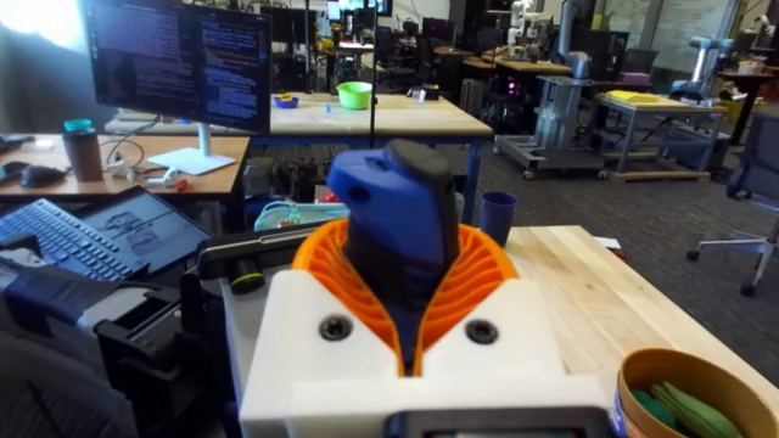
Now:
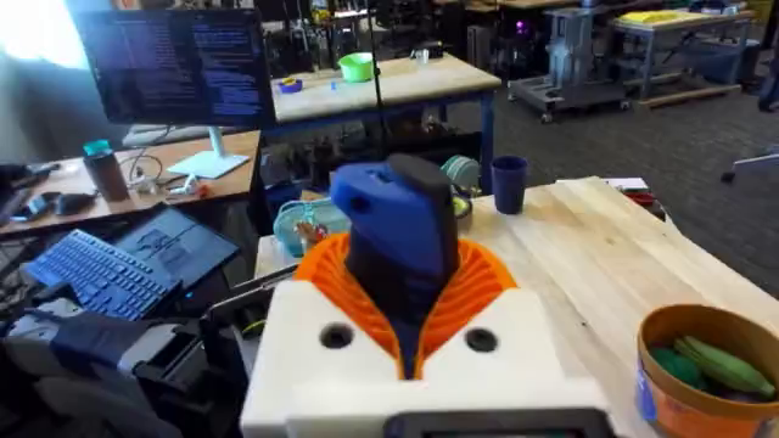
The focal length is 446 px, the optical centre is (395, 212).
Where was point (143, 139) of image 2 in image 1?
[127, 127]
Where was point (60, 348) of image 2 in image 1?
[14, 297]
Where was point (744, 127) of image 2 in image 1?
[710, 211]
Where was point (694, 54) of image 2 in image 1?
[670, 138]
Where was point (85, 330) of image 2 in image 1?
[48, 280]
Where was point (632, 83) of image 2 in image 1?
[611, 155]
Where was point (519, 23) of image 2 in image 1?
[511, 84]
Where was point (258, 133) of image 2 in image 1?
[247, 140]
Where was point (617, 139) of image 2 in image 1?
[593, 205]
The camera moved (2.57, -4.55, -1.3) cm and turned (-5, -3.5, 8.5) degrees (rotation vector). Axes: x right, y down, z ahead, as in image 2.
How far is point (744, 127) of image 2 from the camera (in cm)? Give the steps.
Match in image 1: (710, 211)
Lens distortion: small
Corrected for the turn = (710, 211) rotated by (5, 3.5, -8.5) degrees = (749, 120)
Shift in y = 120 − 127 = -7 px, too small to triangulate
Estimated depth ≈ 322.7 cm
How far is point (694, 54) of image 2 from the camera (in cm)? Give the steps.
Match in image 1: (670, 138)
Lens distortion: small
Corrected for the turn = (670, 138) rotated by (5, 3.5, -8.5) degrees = (698, 49)
Shift in y = 49 − 54 = -5 px, too small to triangulate
Estimated depth ≈ 395.9 cm
